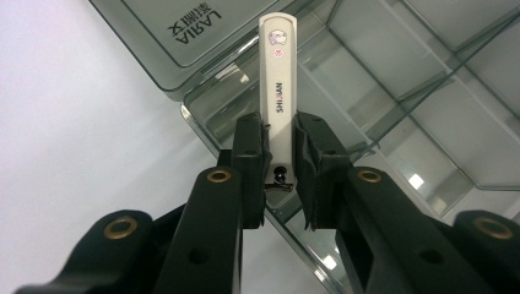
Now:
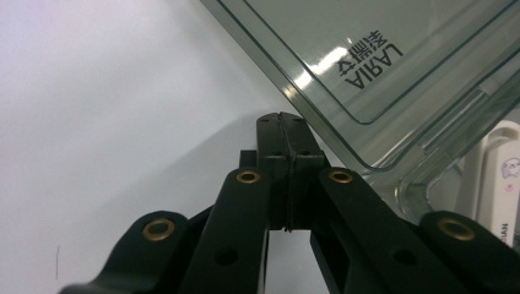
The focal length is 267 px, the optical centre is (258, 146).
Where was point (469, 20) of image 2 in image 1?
out of view
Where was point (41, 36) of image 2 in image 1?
out of view
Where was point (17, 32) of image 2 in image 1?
out of view
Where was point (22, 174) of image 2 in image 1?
out of view
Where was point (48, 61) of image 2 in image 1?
out of view
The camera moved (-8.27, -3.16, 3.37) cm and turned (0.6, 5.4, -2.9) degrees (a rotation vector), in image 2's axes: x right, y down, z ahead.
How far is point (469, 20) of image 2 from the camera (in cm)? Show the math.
Same point in image 1: out of view, so can't triangulate
Estimated depth ~ 13.1 cm
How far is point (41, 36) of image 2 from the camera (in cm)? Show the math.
Same point in image 1: out of view, so can't triangulate
Estimated depth ~ 10.3 cm
